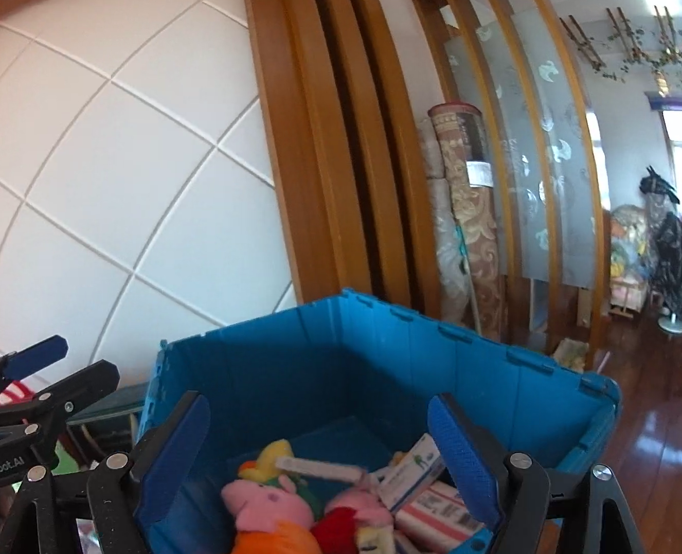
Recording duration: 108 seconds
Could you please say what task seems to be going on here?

A robot or hand-held gripper seems to be handling toys and small boxes in a large container.

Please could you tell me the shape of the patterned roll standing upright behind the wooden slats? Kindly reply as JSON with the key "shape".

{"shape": "cylinder"}

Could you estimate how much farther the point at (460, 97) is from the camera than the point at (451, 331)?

About 857 mm

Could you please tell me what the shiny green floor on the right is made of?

The floor is brown, and looks like wood.

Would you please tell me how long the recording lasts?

The recording lasts 108 seconds.

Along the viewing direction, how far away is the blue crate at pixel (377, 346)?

About 549 mm

